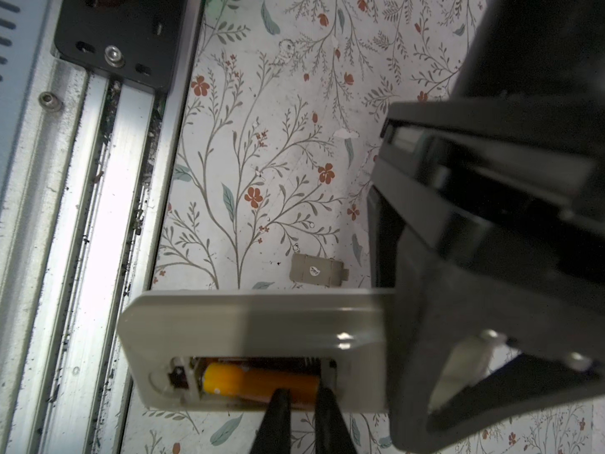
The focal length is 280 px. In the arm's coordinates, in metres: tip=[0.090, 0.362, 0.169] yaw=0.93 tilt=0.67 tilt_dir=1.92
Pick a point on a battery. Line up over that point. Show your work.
Battery: at (244, 381)
Going straight down, the gripper lands at: (299, 404)
Gap right in the image ≈ -0.018 m
Gap up in the image ≈ 0.007 m
Image right, in the arm's axes = (cos(yaw), sin(yaw)) = (cos(0.93), sin(0.93)) = (0.598, 0.802)
Image up, in the arm's axes = (-sin(yaw), cos(yaw)) = (-0.802, 0.598)
Move = gap right × image right + gap up × image up = -0.018 × (0.598, 0.802) + 0.007 × (-0.802, 0.598) = (-0.016, -0.010) m
Goal = tip + move = (0.090, 0.362) + (-0.016, -0.010) = (0.074, 0.352) m
Length of the move = √((-0.016)² + (-0.010)²) = 0.019 m
Lined up before moving (within 0.02 m)? 0.019 < 0.02, so yes
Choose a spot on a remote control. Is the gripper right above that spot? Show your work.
Remote control: at (252, 321)
Going straight down, the gripper lands at: (299, 404)
Gap right in the image ≈ -0.018 m
Gap up in the image ≈ 0.028 m
Image right, in the arm's axes = (cos(yaw), sin(yaw)) = (cos(0.93), sin(0.93)) = (0.598, 0.802)
Image up, in the arm's axes = (-sin(yaw), cos(yaw)) = (-0.802, 0.598)
Move = gap right × image right + gap up × image up = -0.018 × (0.598, 0.802) + 0.028 × (-0.802, 0.598) = (-0.033, 0.002) m
Goal = tip + move = (0.090, 0.362) + (-0.033, 0.002) = (0.057, 0.364) m
Length of the move = √((-0.033)² + 0.002²) = 0.033 m
Lined up (within 0.02 m)? 0.033 ≥ 0.02, so no
